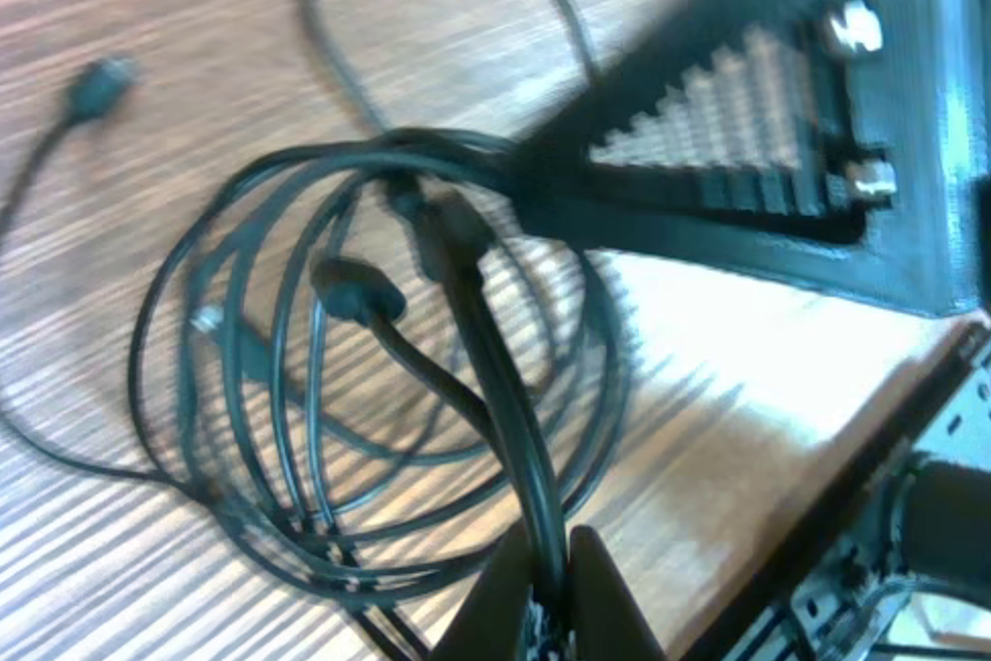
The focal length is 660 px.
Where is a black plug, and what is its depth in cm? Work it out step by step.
Position in the image: (98, 88)
Edge pixels: (68, 119), (129, 59)
Size in the image = √((129 − 68)² + (119 − 59)²) = 86 px
True size ≈ 2.5 cm
Distance = focal length × true size ÷ size in the image = 660 × 2.5 ÷ 86 = 19.2 cm
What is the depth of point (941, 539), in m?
0.323
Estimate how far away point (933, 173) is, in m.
0.092
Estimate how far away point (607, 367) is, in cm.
28.6
